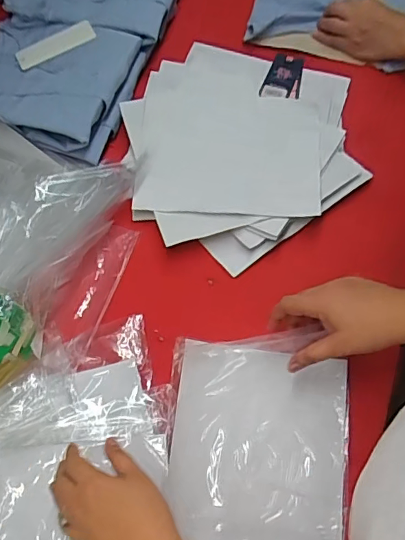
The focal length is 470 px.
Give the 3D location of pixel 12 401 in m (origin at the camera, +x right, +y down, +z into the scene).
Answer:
(-0.239, 0.166, 0.544)

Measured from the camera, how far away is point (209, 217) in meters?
0.681

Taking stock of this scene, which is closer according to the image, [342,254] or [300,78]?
[342,254]

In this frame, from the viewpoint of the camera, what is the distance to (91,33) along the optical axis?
78.0cm

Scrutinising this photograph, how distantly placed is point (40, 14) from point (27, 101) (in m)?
0.181

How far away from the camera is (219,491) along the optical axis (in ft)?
1.695

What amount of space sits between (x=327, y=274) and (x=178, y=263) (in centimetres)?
20.3

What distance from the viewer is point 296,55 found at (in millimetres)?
850

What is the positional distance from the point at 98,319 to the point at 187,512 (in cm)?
27.1

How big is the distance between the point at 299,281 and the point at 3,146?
1.570ft

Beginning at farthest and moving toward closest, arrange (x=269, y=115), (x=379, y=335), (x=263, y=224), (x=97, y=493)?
1. (x=269, y=115)
2. (x=263, y=224)
3. (x=379, y=335)
4. (x=97, y=493)

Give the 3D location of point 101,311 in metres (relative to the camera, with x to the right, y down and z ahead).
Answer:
(-0.138, 0.059, 0.619)

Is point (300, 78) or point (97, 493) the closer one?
point (97, 493)

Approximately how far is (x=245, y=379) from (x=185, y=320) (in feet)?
0.374

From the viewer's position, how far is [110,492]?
1.233ft

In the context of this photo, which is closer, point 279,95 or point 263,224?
point 263,224

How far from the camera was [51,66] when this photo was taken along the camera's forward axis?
2.470 feet

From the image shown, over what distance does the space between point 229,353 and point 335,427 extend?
157mm

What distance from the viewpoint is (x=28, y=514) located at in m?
0.486

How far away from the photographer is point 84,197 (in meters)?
0.623

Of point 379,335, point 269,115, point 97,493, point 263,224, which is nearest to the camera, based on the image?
point 97,493

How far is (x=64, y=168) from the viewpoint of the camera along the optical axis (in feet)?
2.228

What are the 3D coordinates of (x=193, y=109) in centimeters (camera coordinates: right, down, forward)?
(-2.0, -22.7, 75.7)
